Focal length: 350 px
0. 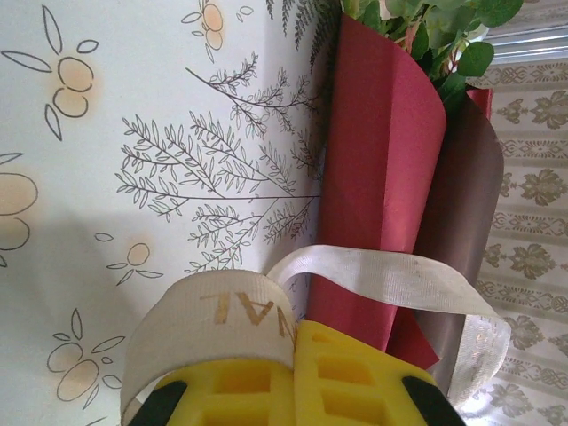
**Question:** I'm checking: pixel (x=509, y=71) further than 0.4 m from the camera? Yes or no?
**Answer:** Yes.

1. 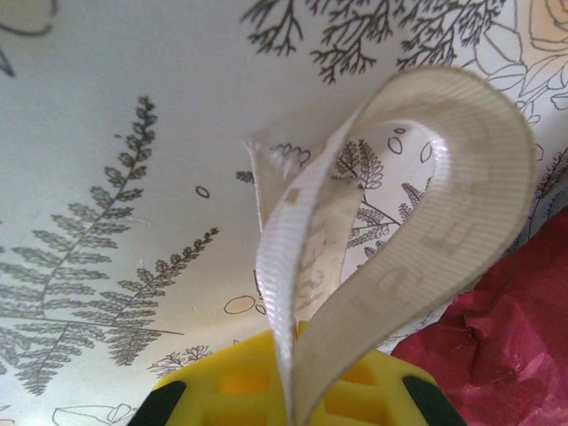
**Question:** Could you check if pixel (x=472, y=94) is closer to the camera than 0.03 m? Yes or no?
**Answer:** No.

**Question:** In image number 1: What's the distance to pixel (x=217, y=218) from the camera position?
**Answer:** 0.065 m.

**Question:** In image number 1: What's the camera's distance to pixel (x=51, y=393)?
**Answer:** 0.083 m.

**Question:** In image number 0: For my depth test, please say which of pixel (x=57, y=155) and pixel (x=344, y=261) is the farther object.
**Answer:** Pixel (x=344, y=261).

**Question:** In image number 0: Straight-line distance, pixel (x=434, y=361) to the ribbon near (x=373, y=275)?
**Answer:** 0.051 m.

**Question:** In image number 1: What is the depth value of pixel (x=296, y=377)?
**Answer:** 0.064 m.

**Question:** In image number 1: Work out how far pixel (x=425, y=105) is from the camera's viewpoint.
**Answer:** 0.063 m.

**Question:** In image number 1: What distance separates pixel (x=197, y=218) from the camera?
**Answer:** 0.063 m.

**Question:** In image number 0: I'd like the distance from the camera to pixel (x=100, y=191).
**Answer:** 0.106 m.

